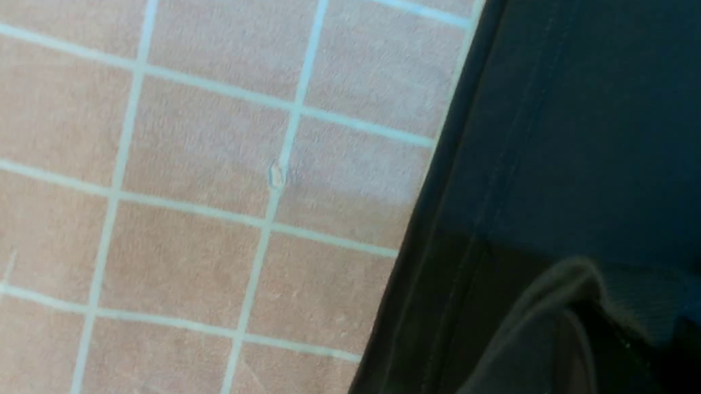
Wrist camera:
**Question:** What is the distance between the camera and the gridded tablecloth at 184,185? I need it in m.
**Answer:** It's 0.200 meters away.

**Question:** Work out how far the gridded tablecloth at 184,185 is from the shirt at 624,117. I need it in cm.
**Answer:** Around 14.7 centimeters, point to point.

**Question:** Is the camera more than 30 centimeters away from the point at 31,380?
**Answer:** No.

